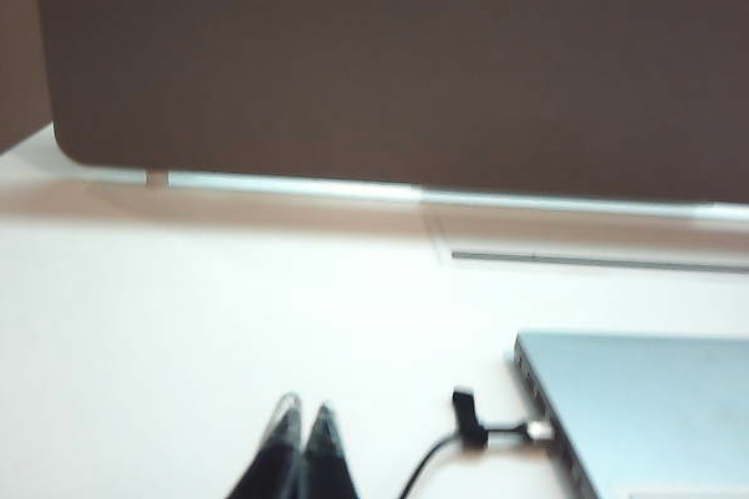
The lateral move that lines the hand up with the silver laptop located at (647, 412) is 17.9 centimeters right.
From the viewpoint of this photo, the silver laptop located at (647, 412) is 34.0 centimeters away.
